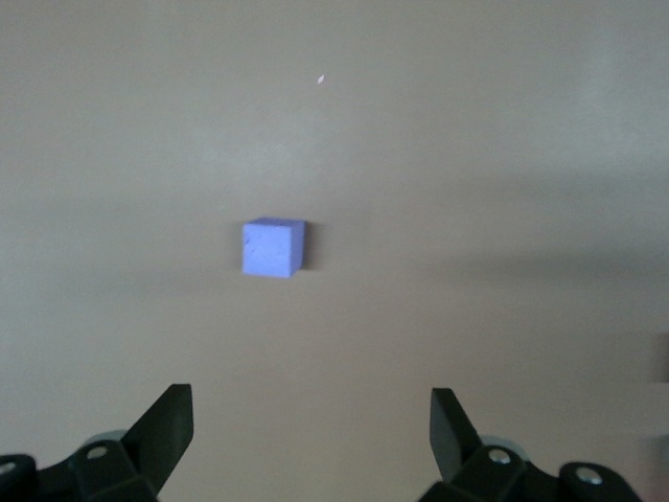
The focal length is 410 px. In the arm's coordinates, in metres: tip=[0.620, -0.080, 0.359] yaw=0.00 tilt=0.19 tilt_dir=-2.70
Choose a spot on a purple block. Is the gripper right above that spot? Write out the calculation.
Purple block: at (273, 240)
Going straight down, the gripper lands at: (377, 255)
Gap right in the picture: about -0.118 m
Gap up in the picture: about 0.028 m
Picture right, in the arm's axes = (cos(yaw), sin(yaw)) = (cos(0.00), sin(0.00)) = (1.000, 0.000)
Picture up, in the arm's axes = (-sin(yaw), cos(yaw)) = (0.000, 1.000)
Move = gap right * picture right + gap up * picture up = -0.118 * (1.000, 0.000) + 0.028 * (0.000, 1.000) = (-0.118, 0.028) m
Goal = tip + move = (0.620, -0.080) + (-0.118, 0.028) = (0.502, -0.052) m
Distance to move = sqrt((-0.118)^2 + 0.028^2) = 0.121 m
Lined up (within 0.02 m)? 0.121 >= 0.02, so no
